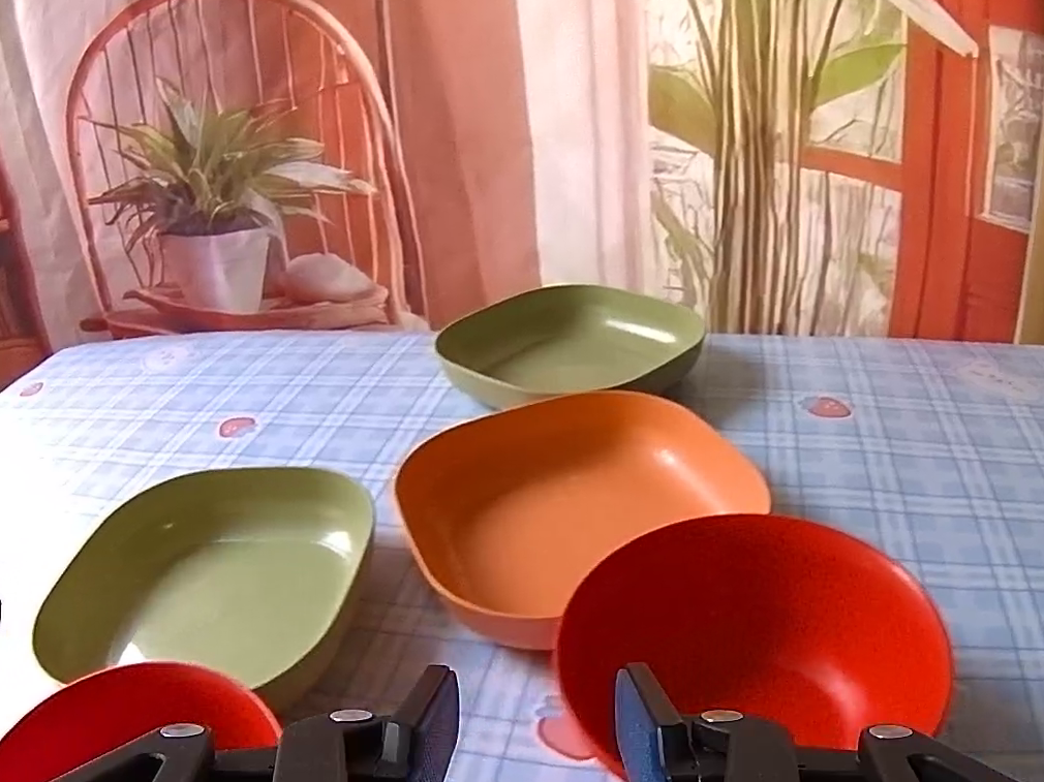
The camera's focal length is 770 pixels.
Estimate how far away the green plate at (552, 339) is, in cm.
48.1
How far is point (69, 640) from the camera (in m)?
0.30
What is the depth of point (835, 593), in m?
0.25
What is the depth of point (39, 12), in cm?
57.9
